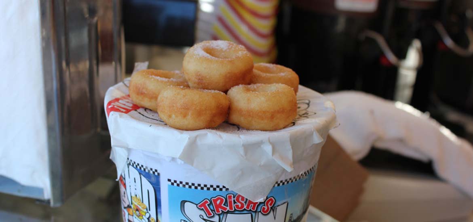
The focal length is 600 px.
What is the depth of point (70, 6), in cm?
47.6
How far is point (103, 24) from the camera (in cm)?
52.8
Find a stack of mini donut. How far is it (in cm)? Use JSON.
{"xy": [210, 86], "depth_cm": 43.9}
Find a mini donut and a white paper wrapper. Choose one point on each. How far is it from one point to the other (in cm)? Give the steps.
Mini donut: pixel (217, 65), depth ≈ 43.0 cm
White paper wrapper: pixel (223, 143), depth ≈ 39.0 cm
Offset across the image ≈ 5.4 cm
Depth offset = 43.0 - 39.0 = 4.0 cm
Distance = √(offset across the image² + depth offset²) = √(5.4² + 4.0²) = 6.7 cm
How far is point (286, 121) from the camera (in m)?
0.42
